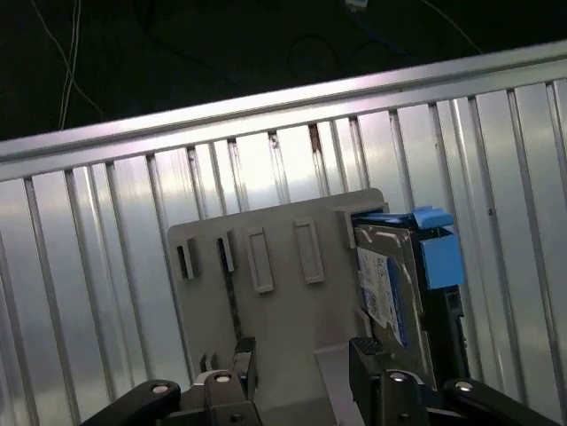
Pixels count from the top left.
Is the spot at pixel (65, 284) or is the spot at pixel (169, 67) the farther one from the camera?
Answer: The spot at pixel (169, 67).
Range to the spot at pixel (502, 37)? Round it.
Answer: ~118 centimetres.
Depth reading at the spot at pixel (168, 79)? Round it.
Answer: ~116 centimetres.
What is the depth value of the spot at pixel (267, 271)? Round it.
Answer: ~33 centimetres.
